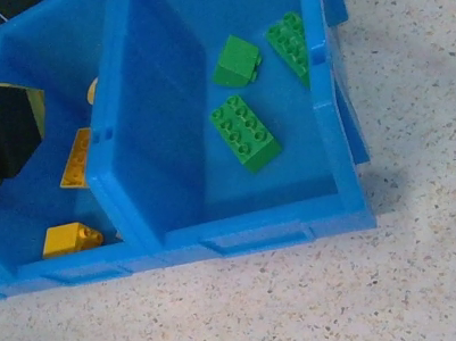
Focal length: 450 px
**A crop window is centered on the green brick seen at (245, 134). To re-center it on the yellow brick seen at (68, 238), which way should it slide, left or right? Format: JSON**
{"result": "left"}

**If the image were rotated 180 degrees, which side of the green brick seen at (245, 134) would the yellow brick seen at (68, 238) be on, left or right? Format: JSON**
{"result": "right"}

